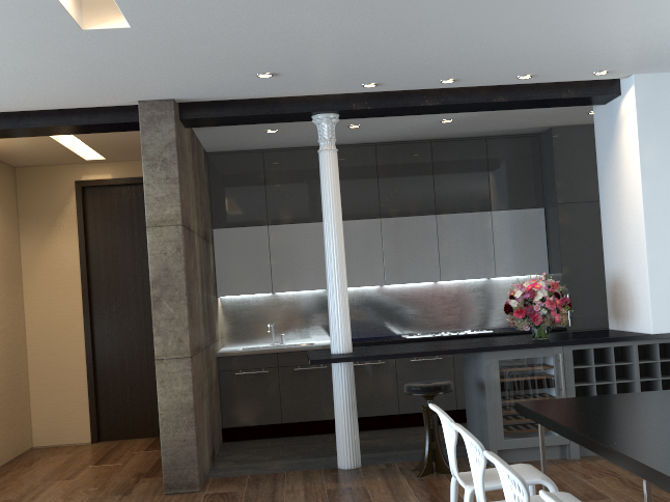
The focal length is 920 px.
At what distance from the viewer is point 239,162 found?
977cm

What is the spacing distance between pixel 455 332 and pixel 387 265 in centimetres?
102

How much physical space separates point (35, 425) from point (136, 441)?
1.08 metres

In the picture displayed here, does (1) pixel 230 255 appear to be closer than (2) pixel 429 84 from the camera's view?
No

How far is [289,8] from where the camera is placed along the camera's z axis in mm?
5033

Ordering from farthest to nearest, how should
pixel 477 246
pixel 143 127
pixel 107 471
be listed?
pixel 477 246, pixel 107 471, pixel 143 127

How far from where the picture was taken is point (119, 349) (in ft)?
32.6

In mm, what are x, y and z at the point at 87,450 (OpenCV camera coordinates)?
(-2513, 2031, 9348)

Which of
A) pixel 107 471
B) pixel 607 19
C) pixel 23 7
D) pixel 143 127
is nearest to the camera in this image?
pixel 23 7

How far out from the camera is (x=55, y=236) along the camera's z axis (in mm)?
9879

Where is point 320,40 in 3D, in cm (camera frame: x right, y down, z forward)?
(-9, -129, 571)

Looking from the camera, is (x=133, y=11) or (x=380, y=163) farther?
(x=380, y=163)

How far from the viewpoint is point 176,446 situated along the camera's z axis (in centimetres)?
695

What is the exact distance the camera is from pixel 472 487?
4519mm

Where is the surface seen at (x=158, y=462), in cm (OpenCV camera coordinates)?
(-161, 193, 838)

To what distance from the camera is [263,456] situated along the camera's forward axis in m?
8.26

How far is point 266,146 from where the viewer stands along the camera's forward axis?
31.6 feet

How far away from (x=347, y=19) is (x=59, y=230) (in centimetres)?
560

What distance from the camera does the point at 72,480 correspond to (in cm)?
778

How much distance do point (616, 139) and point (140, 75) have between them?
3955mm

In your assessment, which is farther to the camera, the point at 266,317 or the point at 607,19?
the point at 266,317

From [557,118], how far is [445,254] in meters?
1.84

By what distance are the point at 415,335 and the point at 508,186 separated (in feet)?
6.23
